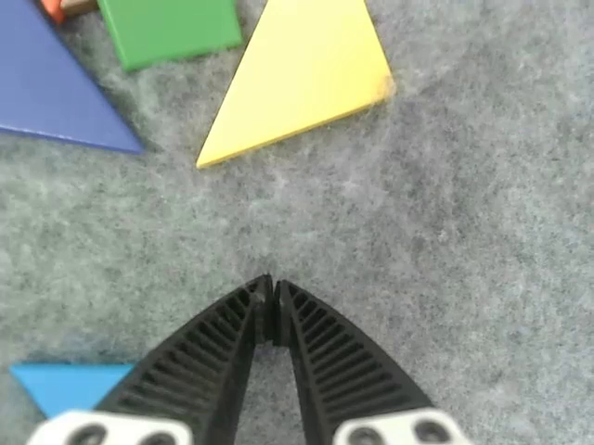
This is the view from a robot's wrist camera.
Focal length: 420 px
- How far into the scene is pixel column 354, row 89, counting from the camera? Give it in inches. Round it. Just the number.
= 6
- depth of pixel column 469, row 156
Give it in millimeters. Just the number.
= 153
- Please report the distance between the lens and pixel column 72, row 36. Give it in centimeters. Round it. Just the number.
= 12
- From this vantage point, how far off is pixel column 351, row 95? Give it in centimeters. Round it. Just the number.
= 14
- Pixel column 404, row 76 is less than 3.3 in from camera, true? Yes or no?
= no
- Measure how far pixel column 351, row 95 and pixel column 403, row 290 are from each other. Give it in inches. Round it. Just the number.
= 3
